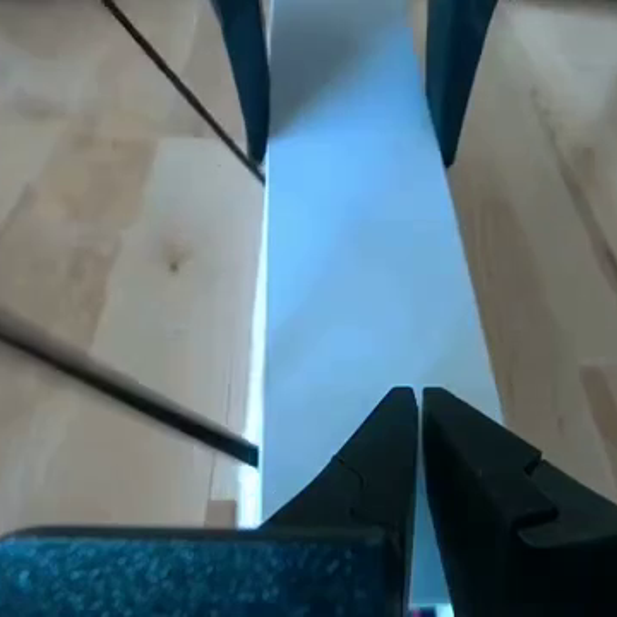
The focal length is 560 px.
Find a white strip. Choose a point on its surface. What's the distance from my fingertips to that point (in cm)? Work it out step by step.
Where the fingertips would meet: pixel (413, 410), depth ≈ 11.0 cm
White strip: pixel (371, 305), depth ≈ 12.7 cm
Ahead = object depth - fingertip depth = 12.7 - 11.0 = 1.7 cm
Right of the fingertips ≈ -0.8 cm
Down from the fingertips ≈ -2.1 cm
Straight-line distance = √(ahead² + right² + down²) = √(1.7² + (-0.8)² + (-2.1)²) = 2.8 cm
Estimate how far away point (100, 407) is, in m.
0.17
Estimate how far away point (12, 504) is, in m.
0.15
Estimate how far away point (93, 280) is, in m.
0.20
